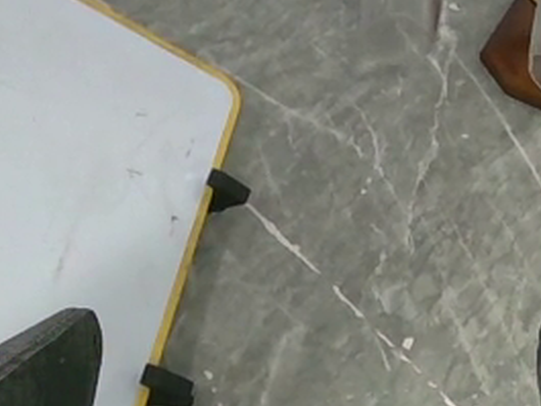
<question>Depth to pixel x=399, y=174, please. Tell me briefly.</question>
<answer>It's about 23.0 inches away.</answer>
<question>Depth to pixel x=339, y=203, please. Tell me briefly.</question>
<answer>It's about 22.6 inches away.</answer>
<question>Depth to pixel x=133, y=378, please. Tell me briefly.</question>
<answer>It's about 18.6 inches away.</answer>
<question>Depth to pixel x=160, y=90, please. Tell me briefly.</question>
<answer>It's about 22.4 inches away.</answer>
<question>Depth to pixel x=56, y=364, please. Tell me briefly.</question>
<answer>It's about 5.1 inches away.</answer>
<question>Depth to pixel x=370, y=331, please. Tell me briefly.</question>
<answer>It's about 20.3 inches away.</answer>
